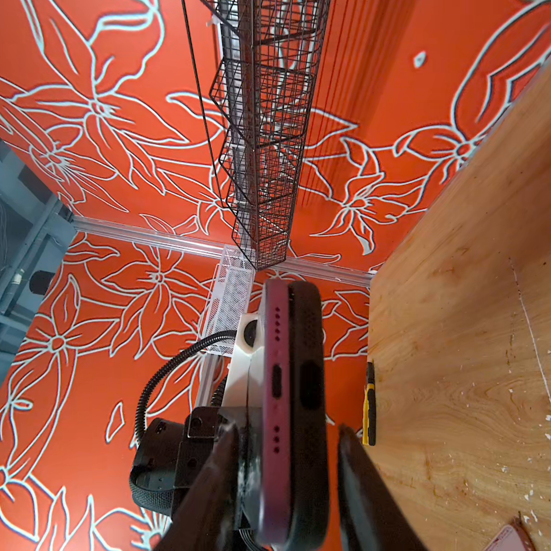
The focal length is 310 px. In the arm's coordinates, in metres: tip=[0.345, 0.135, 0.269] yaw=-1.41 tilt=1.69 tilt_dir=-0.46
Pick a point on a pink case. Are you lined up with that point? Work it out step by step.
Pink case: pixel (275, 515)
Spot straight below the gripper: right of the picture
Gap right in the picture ≈ -0.008 m
Gap up in the picture ≈ -0.019 m
Picture right, in the arm's axes = (cos(yaw), sin(yaw)) = (cos(-1.41), sin(-1.41)) = (0.160, -0.987)
Picture up, in the arm's axes = (-sin(yaw), cos(yaw)) = (0.987, 0.160)
Move = gap right * picture right + gap up * picture up = -0.008 * (0.160, -0.987) + (-0.019) * (0.987, 0.160) = (-0.020, 0.005) m
Target = tip + move = (0.345, 0.135) + (-0.020, 0.005) = (0.325, 0.140) m
Distance to move = sqrt((-0.020)^2 + 0.005^2) = 0.021 m
Lined up (within 0.02 m)? 0.021 >= 0.02, so no
